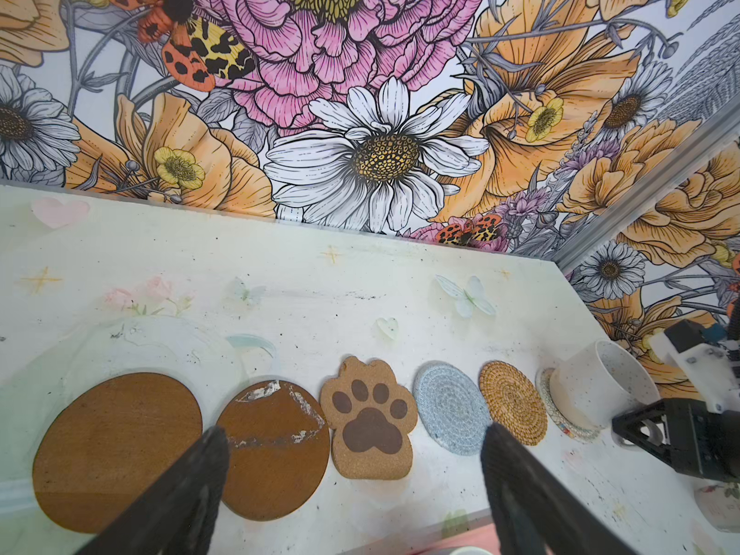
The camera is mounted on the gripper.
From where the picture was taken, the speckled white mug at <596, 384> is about 16.7 in away.
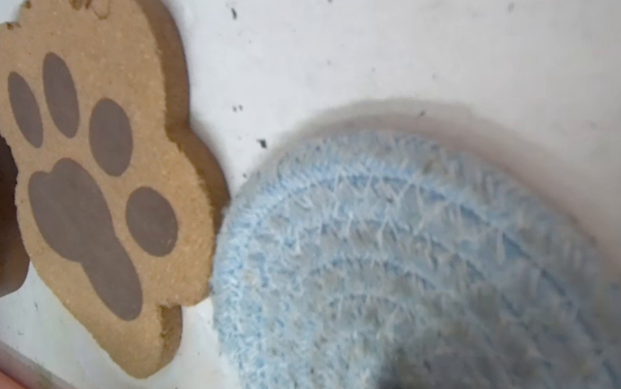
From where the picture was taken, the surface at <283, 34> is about 4.0 in away.
